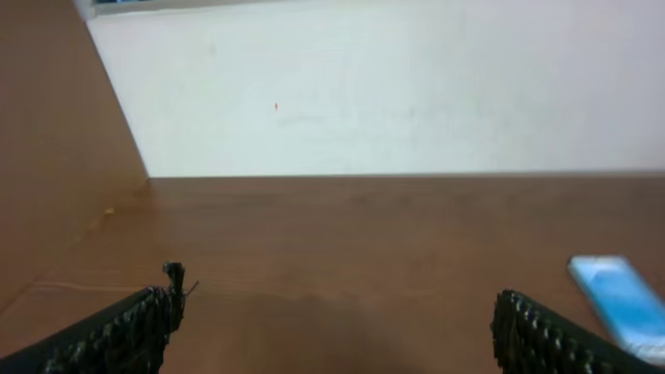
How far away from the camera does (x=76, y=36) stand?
2.048 ft

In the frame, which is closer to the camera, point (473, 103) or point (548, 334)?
point (548, 334)

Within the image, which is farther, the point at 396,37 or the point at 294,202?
the point at 294,202

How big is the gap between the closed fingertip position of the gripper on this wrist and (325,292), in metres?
0.411

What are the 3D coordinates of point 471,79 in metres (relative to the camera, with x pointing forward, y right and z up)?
(0.639, 0.259, 0.205)

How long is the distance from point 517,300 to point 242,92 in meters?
0.695

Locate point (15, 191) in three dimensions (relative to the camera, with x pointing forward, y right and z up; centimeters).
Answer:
(52.2, -50.1, -0.7)

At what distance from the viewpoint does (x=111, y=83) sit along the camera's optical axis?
712 mm

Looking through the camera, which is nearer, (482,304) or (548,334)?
(548,334)

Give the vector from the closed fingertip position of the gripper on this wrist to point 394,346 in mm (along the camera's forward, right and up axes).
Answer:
(314, 73, -160)

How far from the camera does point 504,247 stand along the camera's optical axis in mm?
538

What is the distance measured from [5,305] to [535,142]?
97.1 centimetres

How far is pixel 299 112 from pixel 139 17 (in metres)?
0.351

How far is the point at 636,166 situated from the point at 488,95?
36.1 cm

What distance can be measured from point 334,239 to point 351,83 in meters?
0.308

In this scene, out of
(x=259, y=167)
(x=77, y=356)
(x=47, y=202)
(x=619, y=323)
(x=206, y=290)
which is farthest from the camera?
(x=259, y=167)

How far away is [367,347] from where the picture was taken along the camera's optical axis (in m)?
0.411

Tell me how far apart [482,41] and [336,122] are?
31.1 cm

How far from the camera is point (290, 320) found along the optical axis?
453 mm

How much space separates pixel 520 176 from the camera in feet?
2.357

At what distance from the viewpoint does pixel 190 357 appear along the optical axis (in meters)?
0.416

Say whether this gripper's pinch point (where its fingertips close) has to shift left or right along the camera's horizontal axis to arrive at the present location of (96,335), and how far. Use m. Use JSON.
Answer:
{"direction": "left", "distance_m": 0.047}

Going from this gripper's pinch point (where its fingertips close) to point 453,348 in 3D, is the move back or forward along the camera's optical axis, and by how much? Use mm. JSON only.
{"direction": "forward", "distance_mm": 306}

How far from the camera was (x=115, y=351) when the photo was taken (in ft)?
0.242

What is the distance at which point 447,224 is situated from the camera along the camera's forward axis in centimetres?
59.8

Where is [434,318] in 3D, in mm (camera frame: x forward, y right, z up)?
(438, 130, -171)

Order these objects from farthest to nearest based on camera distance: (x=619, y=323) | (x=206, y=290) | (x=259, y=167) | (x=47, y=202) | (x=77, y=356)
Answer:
1. (x=259, y=167)
2. (x=47, y=202)
3. (x=206, y=290)
4. (x=619, y=323)
5. (x=77, y=356)
